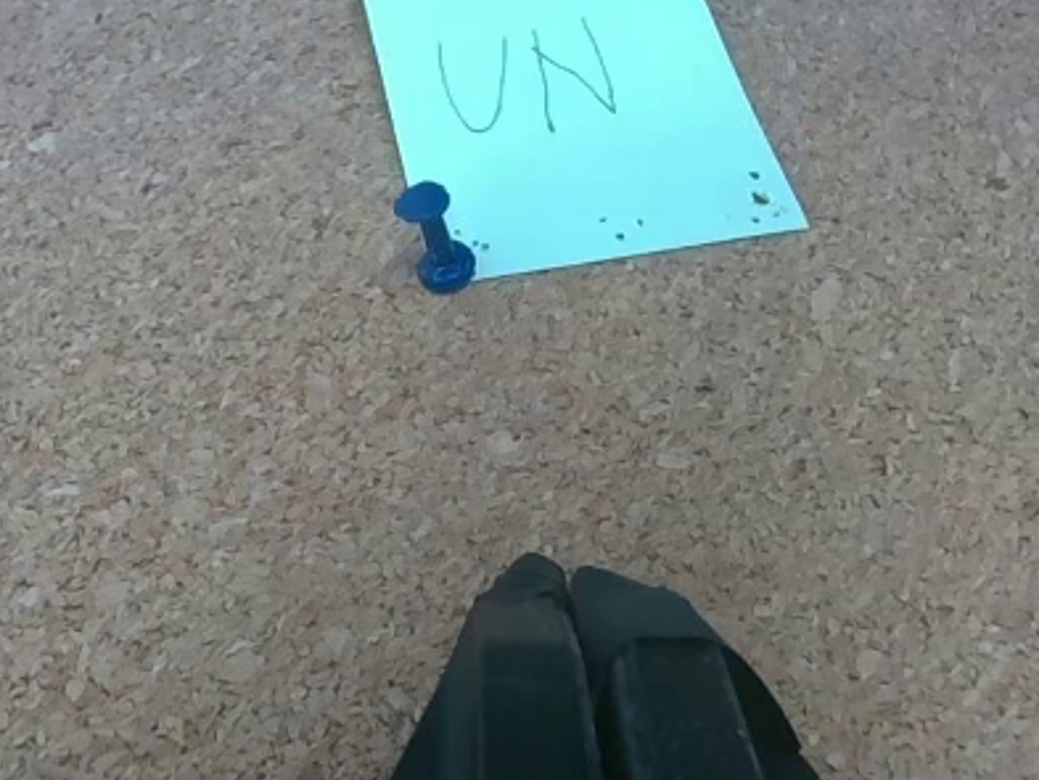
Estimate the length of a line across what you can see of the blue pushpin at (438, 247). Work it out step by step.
Real size ≈ 1.4 cm
Endpoints: (412, 185), (456, 290)
Size in the image = √((456 − 412)² + (290 − 185)²) = 114 px
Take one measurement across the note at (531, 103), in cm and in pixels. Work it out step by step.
Real size ≈ 5.3 cm
Endpoints: (395, 125), (737, 72)
Size in the image = √((737 − 395)² + (125 − 72)²) = 346 px
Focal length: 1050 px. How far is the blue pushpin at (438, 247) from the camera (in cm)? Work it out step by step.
Distance = focal length × real size / size in the image = 1050 × 1.4 / 114 = 12.9 cm
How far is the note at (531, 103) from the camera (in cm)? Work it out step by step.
Distance = focal length × real size / size in the image = 1050 × 5.3 / 346 = 16.1 cm
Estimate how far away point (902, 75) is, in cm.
15.6
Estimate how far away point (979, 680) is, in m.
0.103
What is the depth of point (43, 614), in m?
0.108
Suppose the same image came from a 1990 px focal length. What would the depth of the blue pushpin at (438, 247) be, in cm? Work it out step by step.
Distance = focal length × real size / size in the image = 1990 × 1.4 / 114 = 24.4 cm
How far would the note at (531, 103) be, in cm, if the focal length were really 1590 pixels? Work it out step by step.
Distance = focal length × real size / size in the image = 1590 × 5.3 / 346 = 24.4 cm
